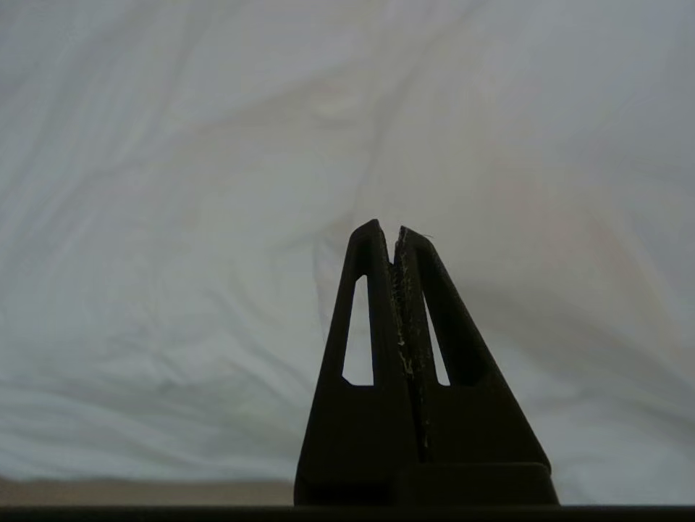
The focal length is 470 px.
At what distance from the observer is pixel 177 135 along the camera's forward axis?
60.2 cm

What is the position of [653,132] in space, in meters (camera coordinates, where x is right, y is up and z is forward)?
(0.238, 0.100, 0.357)

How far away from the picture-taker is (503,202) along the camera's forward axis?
39.1 centimetres

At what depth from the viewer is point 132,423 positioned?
0.607m

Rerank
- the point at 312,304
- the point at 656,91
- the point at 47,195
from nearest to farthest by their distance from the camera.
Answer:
the point at 656,91
the point at 312,304
the point at 47,195

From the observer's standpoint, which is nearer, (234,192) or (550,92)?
(550,92)

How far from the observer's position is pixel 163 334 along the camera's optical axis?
0.539m

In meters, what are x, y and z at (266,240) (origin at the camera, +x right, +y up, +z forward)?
(-0.084, 0.021, 0.482)

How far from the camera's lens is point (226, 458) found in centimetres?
63.7

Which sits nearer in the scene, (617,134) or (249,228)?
(617,134)

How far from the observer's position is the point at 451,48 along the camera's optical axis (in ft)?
1.482

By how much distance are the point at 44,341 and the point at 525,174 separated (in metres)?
0.629

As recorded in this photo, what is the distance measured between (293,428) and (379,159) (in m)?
0.290

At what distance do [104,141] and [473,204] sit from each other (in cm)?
55.6

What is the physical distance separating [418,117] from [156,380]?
1.366ft

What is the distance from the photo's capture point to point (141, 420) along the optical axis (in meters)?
0.598

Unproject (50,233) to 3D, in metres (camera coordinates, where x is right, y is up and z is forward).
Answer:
(-0.433, 0.040, 0.686)

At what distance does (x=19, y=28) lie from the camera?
952 millimetres

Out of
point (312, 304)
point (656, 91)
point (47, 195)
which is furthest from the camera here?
point (47, 195)

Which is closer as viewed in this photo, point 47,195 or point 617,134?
point 617,134

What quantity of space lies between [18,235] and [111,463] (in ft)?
1.255

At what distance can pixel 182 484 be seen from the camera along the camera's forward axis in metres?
0.690

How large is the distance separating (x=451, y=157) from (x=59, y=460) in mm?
784
